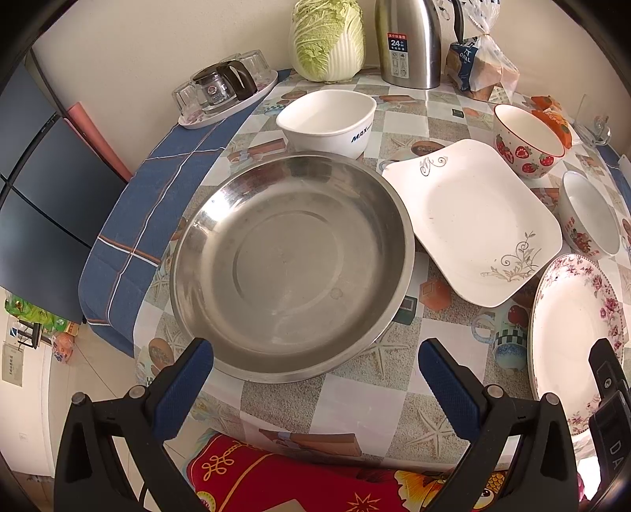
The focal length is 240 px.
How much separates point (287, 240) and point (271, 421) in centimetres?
17.2

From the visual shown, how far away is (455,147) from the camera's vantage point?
0.22 metres

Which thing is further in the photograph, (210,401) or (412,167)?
(412,167)

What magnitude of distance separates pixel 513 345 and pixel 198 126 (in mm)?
640

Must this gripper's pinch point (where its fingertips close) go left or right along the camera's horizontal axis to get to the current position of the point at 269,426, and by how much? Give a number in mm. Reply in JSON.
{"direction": "left", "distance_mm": 38}

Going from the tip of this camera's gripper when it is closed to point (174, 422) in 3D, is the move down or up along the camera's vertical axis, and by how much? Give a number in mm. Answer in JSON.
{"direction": "down", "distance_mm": 18}

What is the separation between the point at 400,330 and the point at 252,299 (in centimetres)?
13.6

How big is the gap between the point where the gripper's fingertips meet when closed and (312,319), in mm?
74

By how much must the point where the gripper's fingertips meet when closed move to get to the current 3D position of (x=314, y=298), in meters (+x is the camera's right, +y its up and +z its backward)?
(0.000, 0.010, -0.081)

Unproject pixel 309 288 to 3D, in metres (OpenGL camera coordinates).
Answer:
(-0.004, -0.016, -0.216)

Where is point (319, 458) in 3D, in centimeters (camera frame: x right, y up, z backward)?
(0.4, -15.5, -15.6)

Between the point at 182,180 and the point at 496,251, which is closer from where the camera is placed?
the point at 496,251

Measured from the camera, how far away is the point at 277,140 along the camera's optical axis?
323mm

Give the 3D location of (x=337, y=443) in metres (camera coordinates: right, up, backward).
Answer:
(0.018, -0.138, -0.157)

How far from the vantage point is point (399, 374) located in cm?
17.0

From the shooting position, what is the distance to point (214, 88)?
0.36m

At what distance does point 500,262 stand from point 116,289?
0.49 m

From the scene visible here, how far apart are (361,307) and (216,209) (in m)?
0.19

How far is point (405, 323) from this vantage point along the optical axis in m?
0.18

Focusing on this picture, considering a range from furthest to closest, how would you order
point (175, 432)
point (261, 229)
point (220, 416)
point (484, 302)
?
point (261, 229) > point (220, 416) > point (484, 302) > point (175, 432)

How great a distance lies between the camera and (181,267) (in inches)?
8.89

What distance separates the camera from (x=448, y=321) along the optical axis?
177mm

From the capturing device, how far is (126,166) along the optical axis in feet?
3.42

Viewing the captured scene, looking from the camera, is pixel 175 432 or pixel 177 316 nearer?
pixel 175 432

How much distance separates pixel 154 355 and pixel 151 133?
1.06 metres

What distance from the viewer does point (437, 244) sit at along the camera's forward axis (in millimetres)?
197

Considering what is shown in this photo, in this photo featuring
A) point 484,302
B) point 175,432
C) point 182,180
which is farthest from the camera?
point 182,180
